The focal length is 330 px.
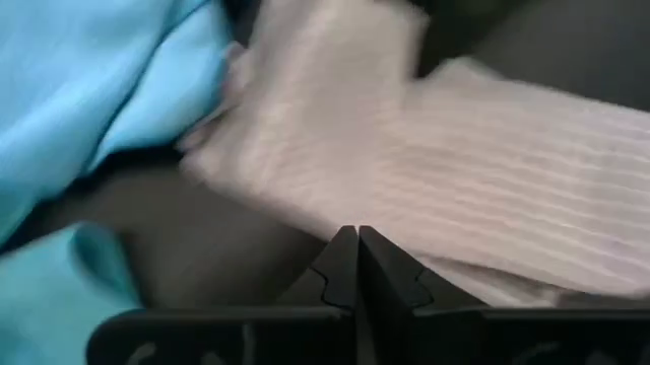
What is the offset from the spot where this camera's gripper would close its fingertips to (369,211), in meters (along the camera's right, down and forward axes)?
(0.008, -0.008, 0.037)

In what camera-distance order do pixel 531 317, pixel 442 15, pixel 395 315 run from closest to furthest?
pixel 531 317 → pixel 395 315 → pixel 442 15

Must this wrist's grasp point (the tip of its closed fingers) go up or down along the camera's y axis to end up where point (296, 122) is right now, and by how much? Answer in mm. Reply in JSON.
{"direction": "up", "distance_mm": 47}

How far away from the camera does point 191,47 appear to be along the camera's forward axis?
0.162 metres

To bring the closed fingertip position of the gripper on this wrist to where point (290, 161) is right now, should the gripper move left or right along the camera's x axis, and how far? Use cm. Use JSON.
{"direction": "left", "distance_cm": 2.6}

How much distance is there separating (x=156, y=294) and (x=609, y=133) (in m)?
0.221

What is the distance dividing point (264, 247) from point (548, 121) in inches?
5.77

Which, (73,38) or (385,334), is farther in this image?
(73,38)

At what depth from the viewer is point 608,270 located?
13.8 centimetres

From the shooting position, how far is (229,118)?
0.531 feet

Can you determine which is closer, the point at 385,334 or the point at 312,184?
the point at 385,334

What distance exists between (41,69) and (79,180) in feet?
0.172

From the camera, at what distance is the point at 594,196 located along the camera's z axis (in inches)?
5.62

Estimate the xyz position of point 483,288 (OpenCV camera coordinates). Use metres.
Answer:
(0.068, 0.045, 0.142)

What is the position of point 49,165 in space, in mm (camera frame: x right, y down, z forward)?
(-119, -9, 139)

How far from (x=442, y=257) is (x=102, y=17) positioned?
0.614ft

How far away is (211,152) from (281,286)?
0.074 metres

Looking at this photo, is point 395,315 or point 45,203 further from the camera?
point 45,203

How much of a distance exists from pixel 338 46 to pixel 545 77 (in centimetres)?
12.3

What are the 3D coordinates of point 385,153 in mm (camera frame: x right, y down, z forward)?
(26, -15, 151)

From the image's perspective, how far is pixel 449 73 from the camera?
0.160 metres

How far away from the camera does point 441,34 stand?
5.51 inches

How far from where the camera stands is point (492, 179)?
147 millimetres

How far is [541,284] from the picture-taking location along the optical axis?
13.9cm

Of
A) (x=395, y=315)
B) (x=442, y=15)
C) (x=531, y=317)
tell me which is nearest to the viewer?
(x=531, y=317)

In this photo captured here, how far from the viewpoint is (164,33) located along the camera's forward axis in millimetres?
159

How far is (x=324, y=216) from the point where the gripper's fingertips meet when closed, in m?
0.039
